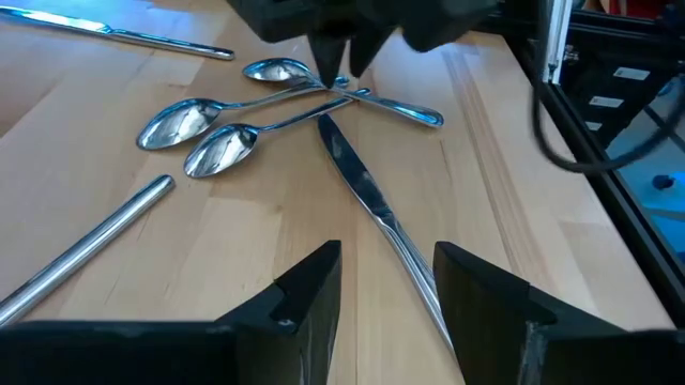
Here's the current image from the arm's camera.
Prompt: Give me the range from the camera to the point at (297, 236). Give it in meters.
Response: 0.204 meters

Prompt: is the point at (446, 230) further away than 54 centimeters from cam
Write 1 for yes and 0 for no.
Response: 0

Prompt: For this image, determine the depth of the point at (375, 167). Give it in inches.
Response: 9.8 inches

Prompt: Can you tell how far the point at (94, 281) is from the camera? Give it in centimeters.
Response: 17.1 centimeters

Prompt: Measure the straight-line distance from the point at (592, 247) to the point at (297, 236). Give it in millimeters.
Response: 195 millimeters

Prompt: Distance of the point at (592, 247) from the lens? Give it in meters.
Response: 0.229 meters

